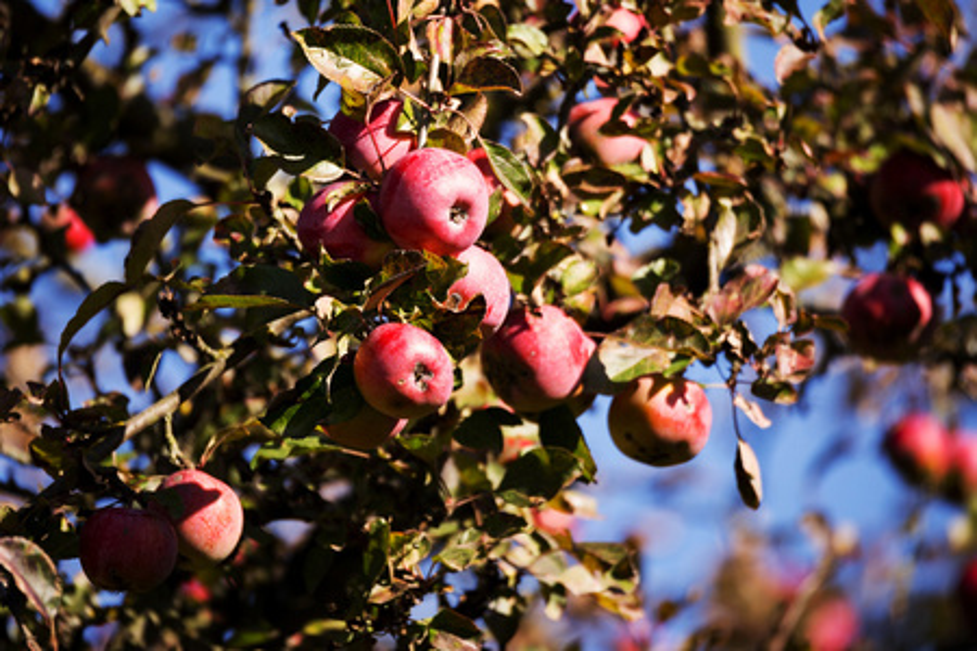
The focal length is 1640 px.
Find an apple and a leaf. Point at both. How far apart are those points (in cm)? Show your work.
Apple: pixel (435, 202), depth ≈ 104.8 cm
Leaf: pixel (350, 57), depth ≈ 108.7 cm
Difference in the image plane ≈ 11.5 cm
Depth difference = 108.7 - 104.8 = 3.9 cm
Distance = √(difference in the image plane² + depth difference²) = √(11.5² + 3.9²) = 12.1 cm
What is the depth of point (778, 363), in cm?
124.2
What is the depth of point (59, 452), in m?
1.153
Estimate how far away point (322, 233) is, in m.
1.102
